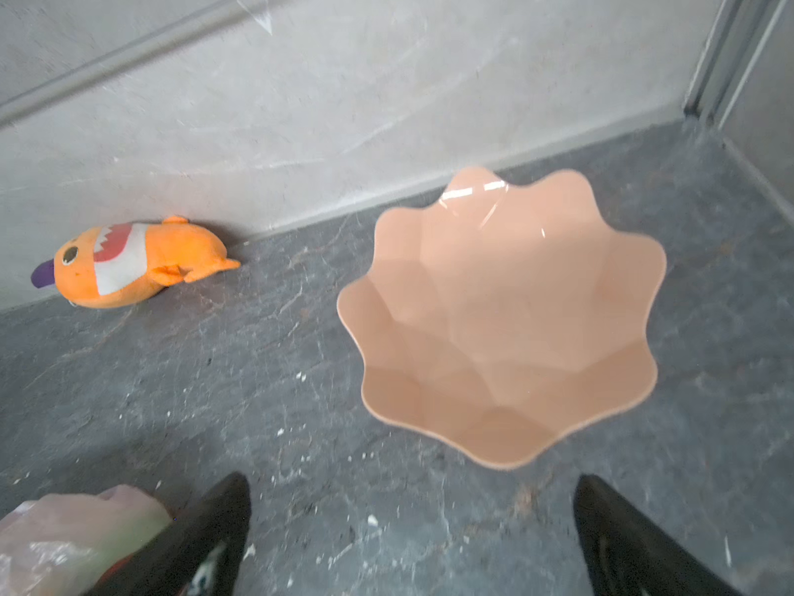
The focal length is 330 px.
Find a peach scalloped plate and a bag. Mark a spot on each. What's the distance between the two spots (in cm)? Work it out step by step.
Peach scalloped plate: pixel (499, 321), depth ≈ 32.6 cm
Bag: pixel (62, 537), depth ≈ 23.8 cm
Offset in the image plane ≈ 36.2 cm
Depth offset = 32.6 - 23.8 = 8.8 cm
Distance = √(offset in the image plane² + depth offset²) = √(36.2² + 8.8²) = 37.3 cm
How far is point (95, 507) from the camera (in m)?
0.264
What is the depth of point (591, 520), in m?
0.088
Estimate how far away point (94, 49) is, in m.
0.314
